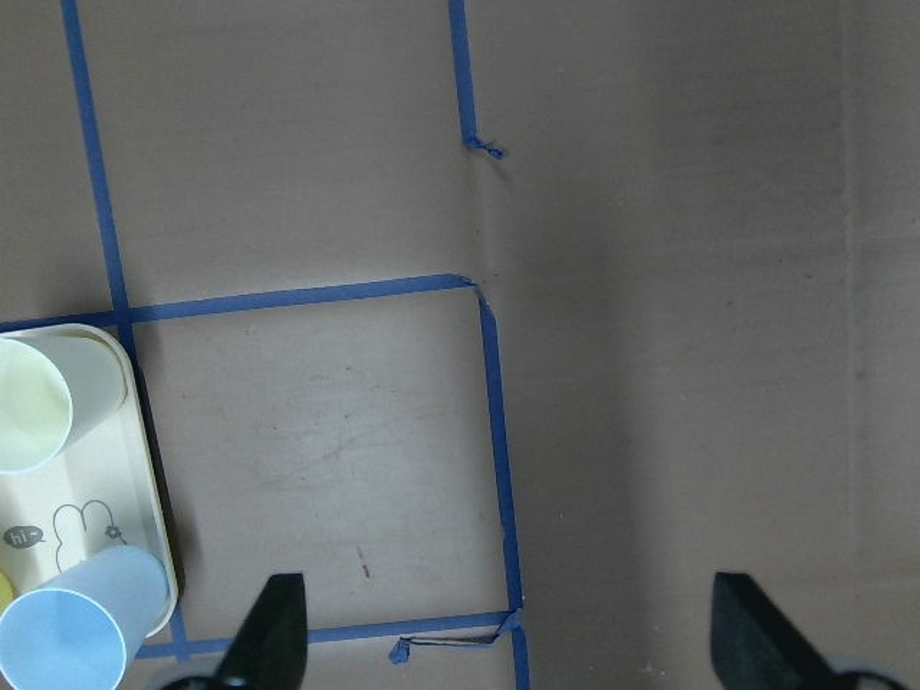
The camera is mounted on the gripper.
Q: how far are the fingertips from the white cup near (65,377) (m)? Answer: 0.318 m
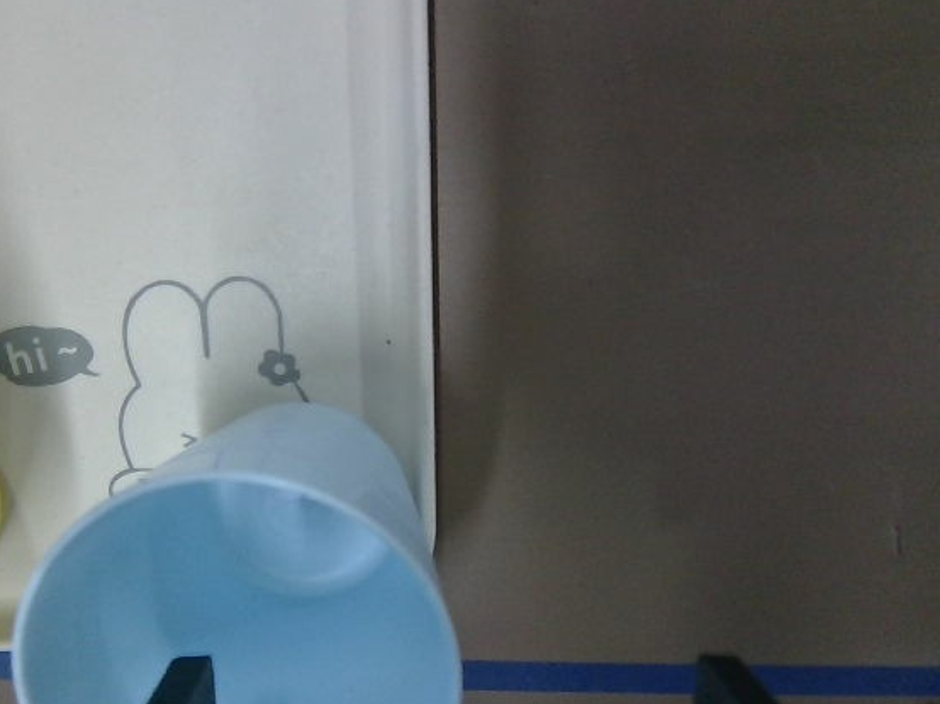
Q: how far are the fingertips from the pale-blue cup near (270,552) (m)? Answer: 0.076 m
